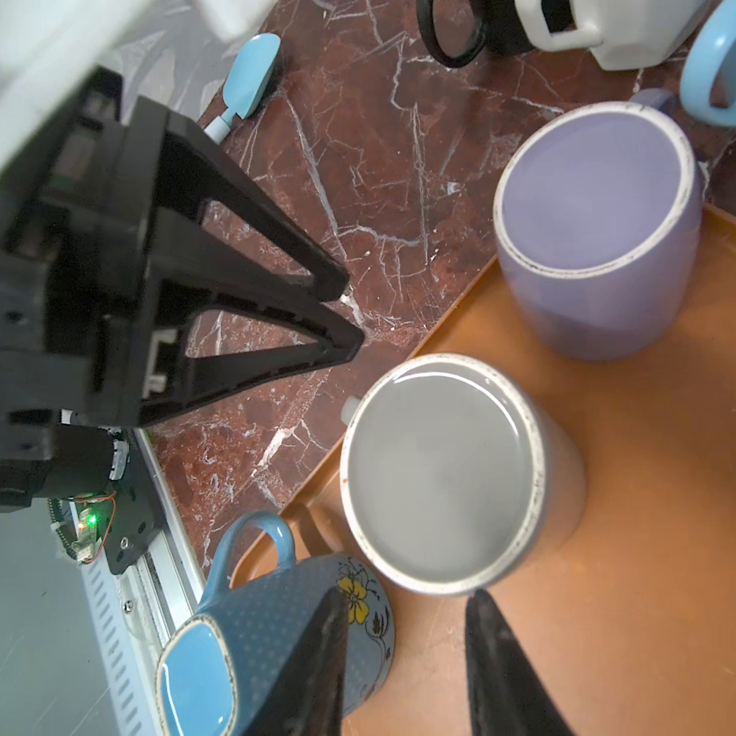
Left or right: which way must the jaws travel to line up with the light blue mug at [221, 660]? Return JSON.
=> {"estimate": "left"}
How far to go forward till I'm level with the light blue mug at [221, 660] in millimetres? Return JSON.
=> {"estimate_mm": 43}
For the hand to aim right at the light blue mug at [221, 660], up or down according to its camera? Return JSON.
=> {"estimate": "down"}
